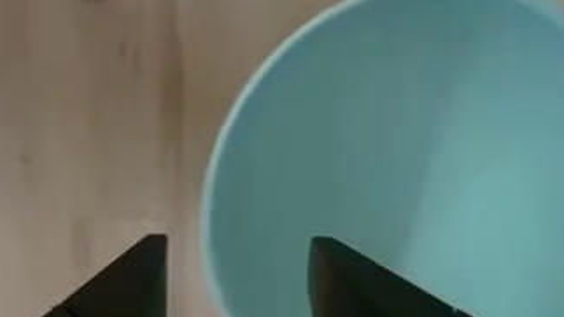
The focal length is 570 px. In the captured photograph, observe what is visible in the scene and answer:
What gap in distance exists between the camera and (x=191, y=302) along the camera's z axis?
26.1 centimetres

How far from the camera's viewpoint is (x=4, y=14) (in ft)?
0.696

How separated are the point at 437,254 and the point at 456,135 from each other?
0.055 m

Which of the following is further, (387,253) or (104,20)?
(387,253)

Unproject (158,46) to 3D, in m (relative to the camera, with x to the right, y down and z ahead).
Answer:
(-0.051, -0.046, 0.231)

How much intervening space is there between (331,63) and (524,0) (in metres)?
0.072

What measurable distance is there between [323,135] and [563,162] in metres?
0.101

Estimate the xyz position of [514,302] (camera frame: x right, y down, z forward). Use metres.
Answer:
(0.100, 0.063, 0.264)

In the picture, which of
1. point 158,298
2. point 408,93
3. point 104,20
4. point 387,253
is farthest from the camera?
point 387,253

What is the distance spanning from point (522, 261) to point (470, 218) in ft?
0.093

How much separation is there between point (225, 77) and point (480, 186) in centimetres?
12.8

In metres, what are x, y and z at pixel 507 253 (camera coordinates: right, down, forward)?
(0.100, 0.043, 0.274)

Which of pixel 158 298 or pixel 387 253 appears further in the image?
pixel 387 253

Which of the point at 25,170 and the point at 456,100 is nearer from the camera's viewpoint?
the point at 25,170

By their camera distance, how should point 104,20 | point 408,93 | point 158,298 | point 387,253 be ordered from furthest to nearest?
1. point 387,253
2. point 408,93
3. point 104,20
4. point 158,298

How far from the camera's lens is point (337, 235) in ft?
0.862

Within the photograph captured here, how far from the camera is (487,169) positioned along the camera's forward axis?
27.3 cm

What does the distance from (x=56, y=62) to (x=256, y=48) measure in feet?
0.273

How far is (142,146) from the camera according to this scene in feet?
0.782

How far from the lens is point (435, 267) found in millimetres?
272

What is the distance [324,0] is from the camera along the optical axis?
0.244 meters

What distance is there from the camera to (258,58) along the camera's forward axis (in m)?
0.243

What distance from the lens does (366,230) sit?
267mm
